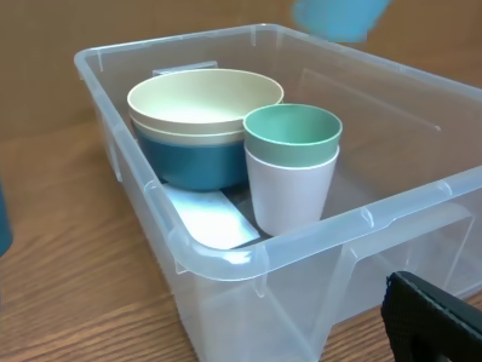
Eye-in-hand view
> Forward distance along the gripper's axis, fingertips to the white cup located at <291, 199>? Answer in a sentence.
Moving straight along its axis, the tool tip reaches the level of the white cup located at <291, 199> after 18.9 centimeters.
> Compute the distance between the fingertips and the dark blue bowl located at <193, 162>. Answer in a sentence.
The Euclidean distance from the gripper fingertips to the dark blue bowl located at <193, 162> is 28.6 centimeters.
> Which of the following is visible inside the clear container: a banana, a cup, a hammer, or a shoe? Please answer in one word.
Cup
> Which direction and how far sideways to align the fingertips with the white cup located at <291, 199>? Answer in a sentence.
Compared with the fingertips, the white cup located at <291, 199> sits off to the side by 7.6 centimeters to the right.
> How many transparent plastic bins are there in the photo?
There is one transparent plastic bin.
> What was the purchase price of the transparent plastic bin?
The photo cannot show that.
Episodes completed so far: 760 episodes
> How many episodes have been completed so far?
760 episodes
